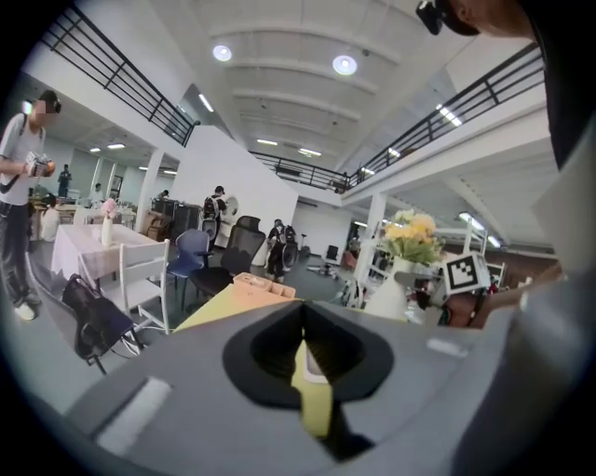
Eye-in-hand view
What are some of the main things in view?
Chairs, tables, flowers in vases, people, railings, ceiling lights
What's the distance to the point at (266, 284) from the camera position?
0.72 m
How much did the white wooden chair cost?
The photo can't tell us that.
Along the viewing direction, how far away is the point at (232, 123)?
4.75 m
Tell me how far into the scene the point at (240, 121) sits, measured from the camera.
5.16 m
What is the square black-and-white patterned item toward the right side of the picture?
A printed fiducial marker
